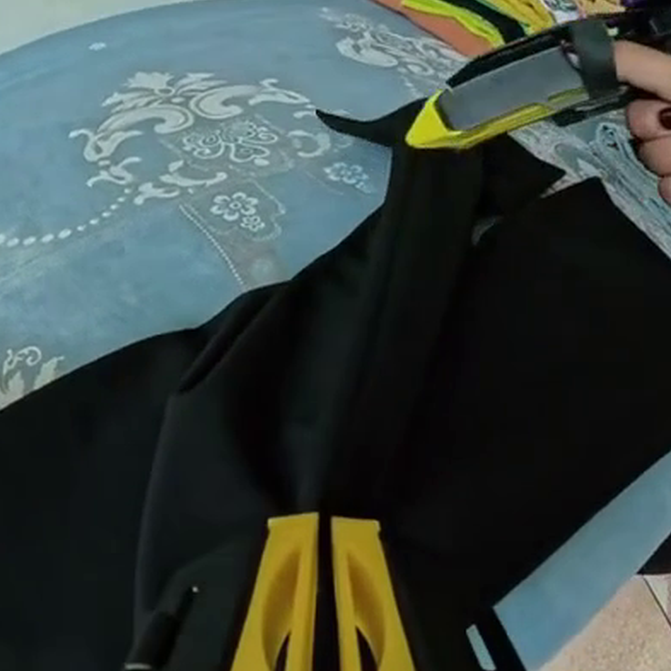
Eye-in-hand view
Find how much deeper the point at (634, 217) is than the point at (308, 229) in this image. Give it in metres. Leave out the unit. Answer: 0.191
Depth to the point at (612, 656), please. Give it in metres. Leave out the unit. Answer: 0.845
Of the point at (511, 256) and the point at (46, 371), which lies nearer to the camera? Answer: point at (46, 371)
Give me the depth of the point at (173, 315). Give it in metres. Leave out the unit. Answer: 0.420
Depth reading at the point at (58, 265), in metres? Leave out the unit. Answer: 0.442
